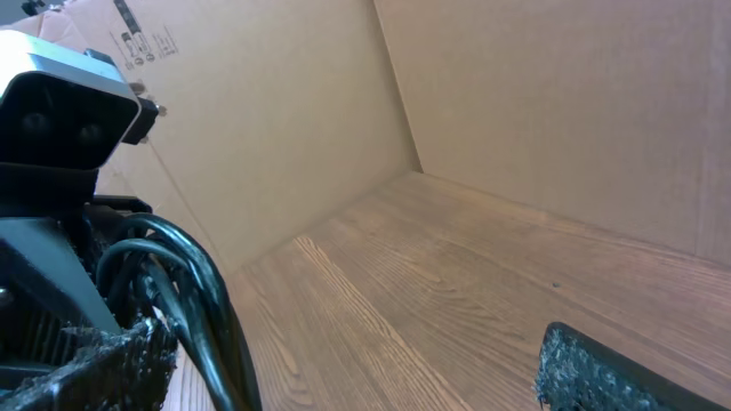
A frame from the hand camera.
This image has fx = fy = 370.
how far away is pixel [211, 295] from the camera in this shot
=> The camera is 107 millimeters from pixel [211, 295].
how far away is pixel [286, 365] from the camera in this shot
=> The camera is 615 millimeters from pixel [286, 365].
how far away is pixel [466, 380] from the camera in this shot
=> The camera is 473 millimeters from pixel [466, 380].
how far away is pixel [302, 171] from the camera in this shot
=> The camera is 1016 millimeters from pixel [302, 171].
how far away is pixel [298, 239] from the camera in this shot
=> The camera is 1015 millimeters from pixel [298, 239].
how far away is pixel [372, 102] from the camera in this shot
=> The camera is 1039 millimeters from pixel [372, 102].
